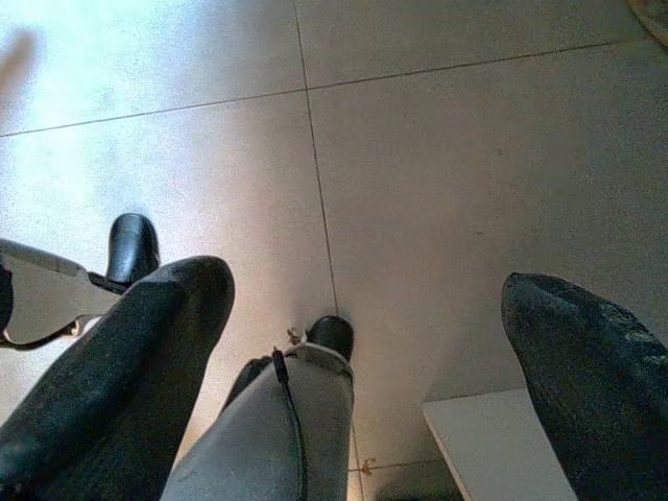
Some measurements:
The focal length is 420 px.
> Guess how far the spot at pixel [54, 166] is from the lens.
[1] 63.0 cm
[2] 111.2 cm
1
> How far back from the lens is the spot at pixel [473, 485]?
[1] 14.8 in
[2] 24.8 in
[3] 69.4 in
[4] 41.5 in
1
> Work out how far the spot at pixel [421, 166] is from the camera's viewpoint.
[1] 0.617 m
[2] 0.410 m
1
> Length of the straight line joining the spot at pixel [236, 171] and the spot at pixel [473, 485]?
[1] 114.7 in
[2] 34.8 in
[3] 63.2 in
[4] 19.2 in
4
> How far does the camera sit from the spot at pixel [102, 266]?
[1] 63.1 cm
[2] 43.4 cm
1
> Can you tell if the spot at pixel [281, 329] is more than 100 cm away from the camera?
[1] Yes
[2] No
2
